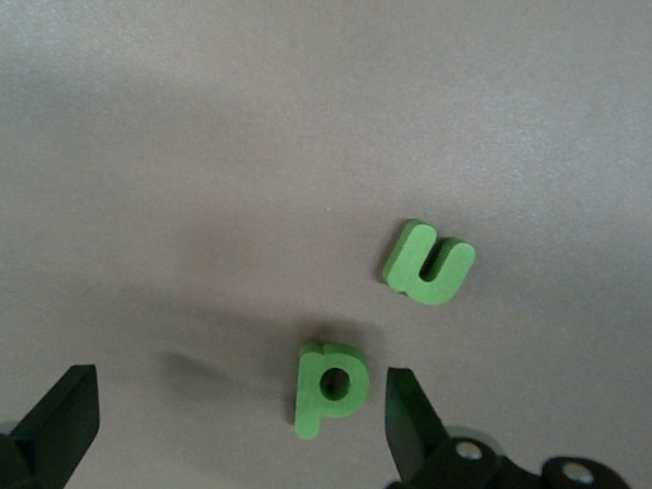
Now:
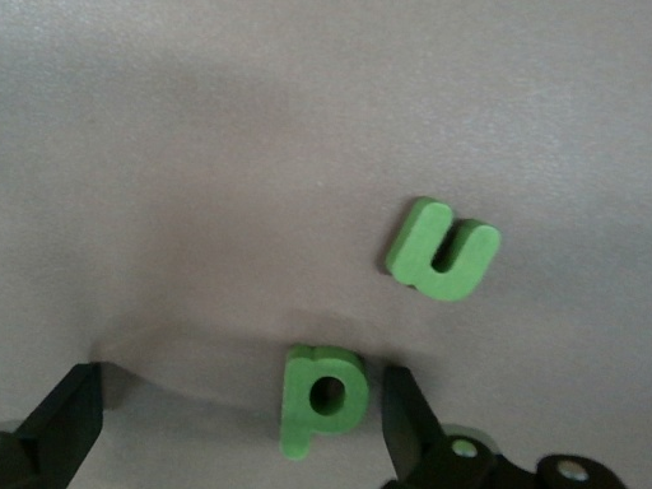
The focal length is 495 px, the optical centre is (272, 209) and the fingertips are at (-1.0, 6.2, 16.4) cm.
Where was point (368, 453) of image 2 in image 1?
[370, 434]
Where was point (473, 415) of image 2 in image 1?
[456, 402]
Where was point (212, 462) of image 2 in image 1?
[235, 439]
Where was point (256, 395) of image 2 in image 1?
[274, 384]
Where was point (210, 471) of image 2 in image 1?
[234, 447]
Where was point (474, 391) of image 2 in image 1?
[457, 381]
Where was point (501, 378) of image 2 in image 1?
[479, 370]
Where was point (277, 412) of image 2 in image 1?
[292, 397]
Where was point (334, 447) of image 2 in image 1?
[340, 428]
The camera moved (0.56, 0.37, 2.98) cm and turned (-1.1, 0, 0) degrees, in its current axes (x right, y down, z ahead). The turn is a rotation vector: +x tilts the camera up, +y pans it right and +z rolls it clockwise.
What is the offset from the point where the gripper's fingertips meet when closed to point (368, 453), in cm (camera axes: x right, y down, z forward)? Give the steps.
Match in image 1: (370, 434)
Lens distortion: small
With the camera's turn undone = (370, 434) rotated by (1.1, 0, 0) degrees = (369, 423)
Parallax in y = 423 - 453 = -30 px
Pixels from centre = 423 - 209 = 214 px
Depth = (focal length · move down - pixels from centre · move ahead) / parallax = (495 · 0.37 - 214 · 2.98) / (-30) = (183.15 - 637.72) / (-30) = -454.57 / (-30) = 15.2 cm
Right of the camera = (x - centre x) · depth / focal length = (368 - 272) · 15.2 / 495 = 2.9 cm
Down from the camera = (y - centre y) · depth / focal length = (453 - 209) · 15.2 / 495 = 7.5 cm
From the fingertips = (right, down, depth) - fingertips = (2.9, 7.5, 15.2) - (-1.0, 6.2, 16.4) = (3.9, 1.3, -1.2) cm
Is that point where the fingertips would close? maybe
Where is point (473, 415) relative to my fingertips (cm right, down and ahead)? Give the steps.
Match in image 1: (456, 402)
Lens distortion: small
With the camera's turn undone = (456, 402) rotated by (1.1, 0, 0) degrees = (455, 391)
Parallax in y = 391 - 415 = -24 px
Pixels from centre = 391 - 209 = 182 px
Depth = (focal length · move down - pixels from centre · move ahead) / parallax = (495 · 0.37 - 182 · 2.98) / (-24) = (183.15 - 542.36) / (-24) = -359.21 / (-24) = 15.0 cm
Right of the camera = (x - centre x) · depth / focal length = (473 - 272) · 15.0 / 495 = 6.1 cm
Down from the camera = (y - centre y) · depth / focal length = (415 - 209) · 15.0 / 495 = 6.2 cm
From the fingertips = (right, down, depth) - fingertips = (6.1, 6.2, 15.0) - (-1.0, 6.2, 16.4) = (7.1, 0.0, -1.4) cm
Is that point where the fingertips would close? no
